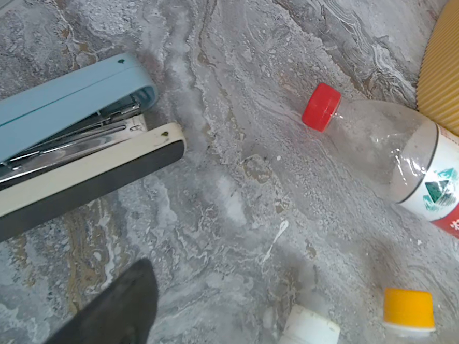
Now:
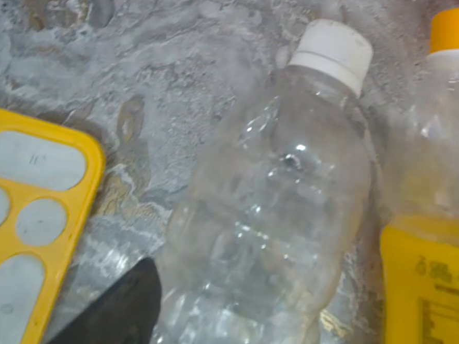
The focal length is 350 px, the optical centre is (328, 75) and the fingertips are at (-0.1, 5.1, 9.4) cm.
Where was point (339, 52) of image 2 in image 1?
[318, 341]
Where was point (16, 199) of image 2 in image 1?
out of view
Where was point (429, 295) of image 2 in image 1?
out of view
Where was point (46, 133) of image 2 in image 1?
out of view
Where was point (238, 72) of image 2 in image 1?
[232, 335]
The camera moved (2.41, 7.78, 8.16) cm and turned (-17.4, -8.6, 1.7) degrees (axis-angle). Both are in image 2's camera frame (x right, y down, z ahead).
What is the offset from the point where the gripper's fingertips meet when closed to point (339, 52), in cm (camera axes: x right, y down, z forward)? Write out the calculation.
In image 1: (318, 341)
Lens distortion: small, but non-square pixels can throw off triangulation
Estimated depth: about 14.5 cm
Right of the camera = (x - centre x) * depth / focal length = (339 - 328) * 14.5 / 350 = 0.5 cm
Down from the camera = (y - centre y) * depth / focal length = (52 - 75) * 14.5 / 350 = -1.0 cm
From the fingertips = (right, down, depth) - fingertips = (0.5, -1.0, 14.5) - (-0.1, 5.1, 9.4) = (0.6, -6.1, 5.1) cm
Would the fingertips close on that exact spot? no
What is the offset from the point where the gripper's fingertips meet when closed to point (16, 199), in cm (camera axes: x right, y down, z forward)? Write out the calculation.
In image 1: out of view, so can't triangulate
Estimated depth: about 13.3 cm
Right of the camera: about -11.9 cm
Down from the camera: about 4.4 cm
From the fingertips = (right, down, depth) - fingertips = (-11.9, 4.4, 13.3) - (-0.1, 5.1, 9.4) = (-11.8, -0.7, 3.9) cm
Would the fingertips close on that exact spot? no
